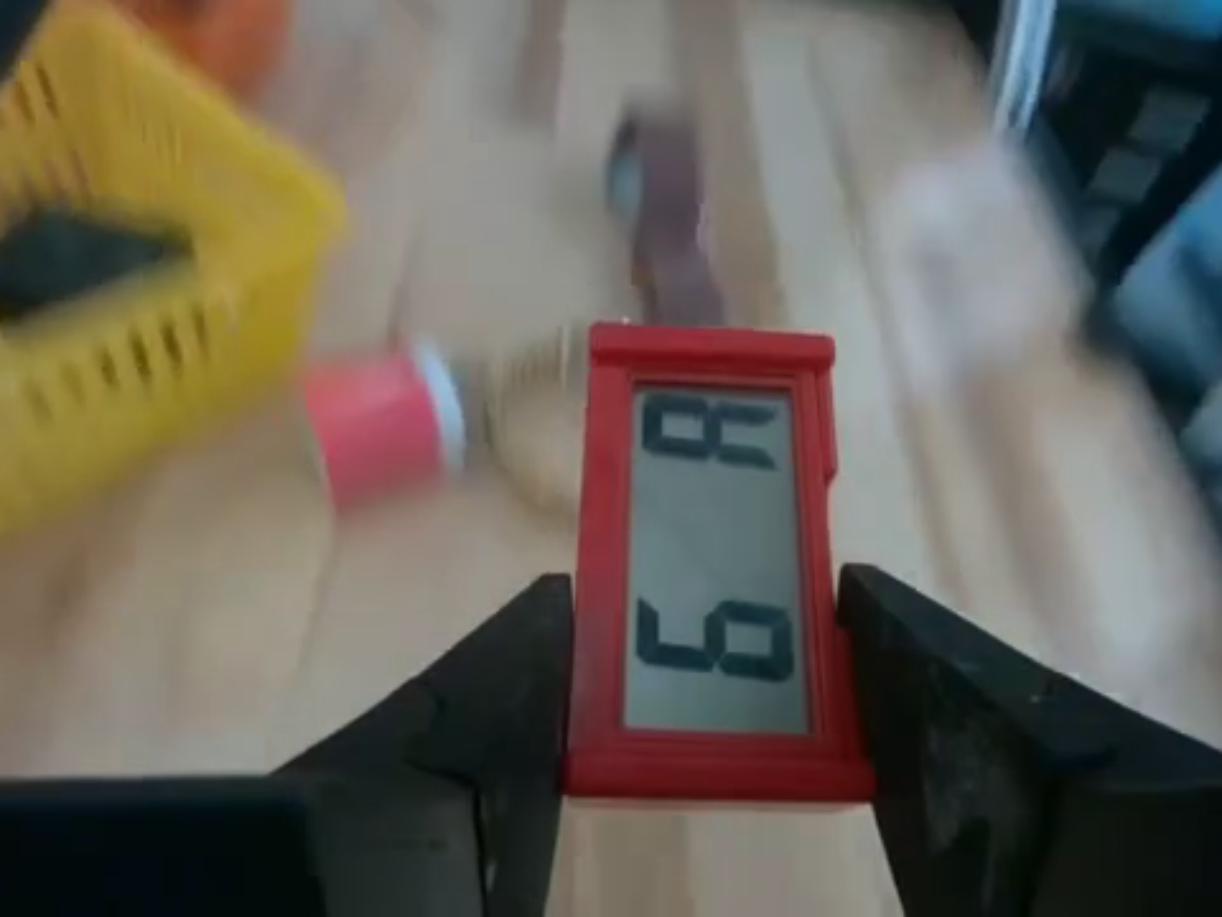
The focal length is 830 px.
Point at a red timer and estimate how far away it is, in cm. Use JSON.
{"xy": [709, 566], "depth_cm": 10.2}
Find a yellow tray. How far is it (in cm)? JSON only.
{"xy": [8, 383], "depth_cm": 14.9}
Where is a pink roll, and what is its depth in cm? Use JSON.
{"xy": [383, 424], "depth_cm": 19.6}
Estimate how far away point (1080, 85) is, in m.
0.525
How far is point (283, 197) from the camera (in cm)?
19.9
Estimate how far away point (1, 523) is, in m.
0.180
